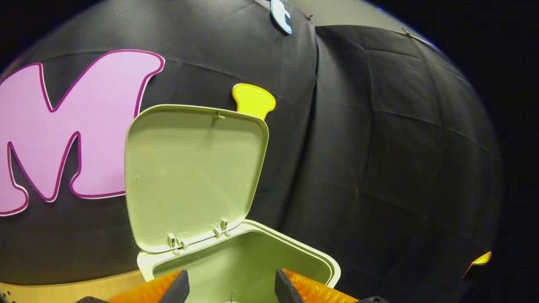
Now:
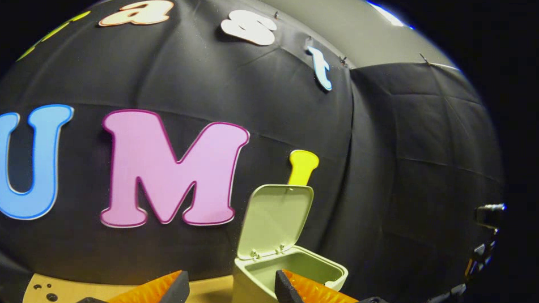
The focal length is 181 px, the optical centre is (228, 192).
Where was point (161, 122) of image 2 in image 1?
[42, 68]
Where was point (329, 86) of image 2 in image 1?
[288, 30]
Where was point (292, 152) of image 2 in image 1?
[236, 86]
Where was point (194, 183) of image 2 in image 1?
[76, 135]
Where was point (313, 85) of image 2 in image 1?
[268, 23]
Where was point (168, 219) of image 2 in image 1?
[52, 195]
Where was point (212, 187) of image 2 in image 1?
[104, 138]
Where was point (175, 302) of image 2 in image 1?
on the gripper
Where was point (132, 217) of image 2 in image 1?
[14, 199]
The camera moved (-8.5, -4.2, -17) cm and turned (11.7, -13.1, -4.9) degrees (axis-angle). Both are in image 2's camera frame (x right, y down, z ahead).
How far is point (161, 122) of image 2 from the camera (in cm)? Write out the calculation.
Match in image 1: (42, 68)
Lens distortion: too large to triangulate
Depth by eye ≈ 34.0 cm
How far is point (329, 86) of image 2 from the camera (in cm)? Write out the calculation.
Match in image 1: (288, 30)
Lens distortion: too large to triangulate
Depth by eye ≈ 58.9 cm
